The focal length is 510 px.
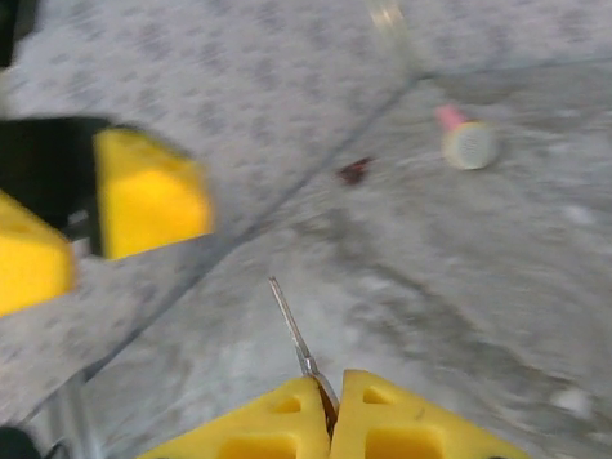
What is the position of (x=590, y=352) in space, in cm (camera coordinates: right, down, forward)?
(18.7, 8.1, 32.5)

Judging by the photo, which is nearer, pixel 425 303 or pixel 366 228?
pixel 425 303

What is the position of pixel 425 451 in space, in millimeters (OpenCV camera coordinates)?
(17, 32, 72)

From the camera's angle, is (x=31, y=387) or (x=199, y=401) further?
(x=31, y=387)

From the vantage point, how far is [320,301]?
53.3 centimetres

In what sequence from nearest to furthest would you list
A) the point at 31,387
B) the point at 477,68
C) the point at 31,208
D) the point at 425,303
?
the point at 31,208 < the point at 425,303 < the point at 31,387 < the point at 477,68

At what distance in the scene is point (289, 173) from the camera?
807 mm

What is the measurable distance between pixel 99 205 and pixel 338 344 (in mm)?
327

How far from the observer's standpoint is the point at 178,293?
745mm

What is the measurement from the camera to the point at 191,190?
176 mm

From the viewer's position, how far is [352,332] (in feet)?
1.54

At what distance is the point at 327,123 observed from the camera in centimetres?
82.4

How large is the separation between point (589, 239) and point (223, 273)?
462mm

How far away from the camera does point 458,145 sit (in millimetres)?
542

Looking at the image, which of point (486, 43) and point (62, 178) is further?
point (486, 43)

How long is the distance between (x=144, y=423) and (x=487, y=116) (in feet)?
1.76

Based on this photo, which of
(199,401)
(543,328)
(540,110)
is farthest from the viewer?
(540,110)

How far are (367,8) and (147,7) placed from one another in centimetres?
35.7

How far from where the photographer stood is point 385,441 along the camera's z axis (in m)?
0.07

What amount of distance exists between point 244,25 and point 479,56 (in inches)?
13.86

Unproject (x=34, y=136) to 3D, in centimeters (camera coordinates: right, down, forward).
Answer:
(-10.0, -3.4, 18.6)

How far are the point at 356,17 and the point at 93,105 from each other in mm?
434

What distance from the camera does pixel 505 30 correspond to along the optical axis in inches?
26.16
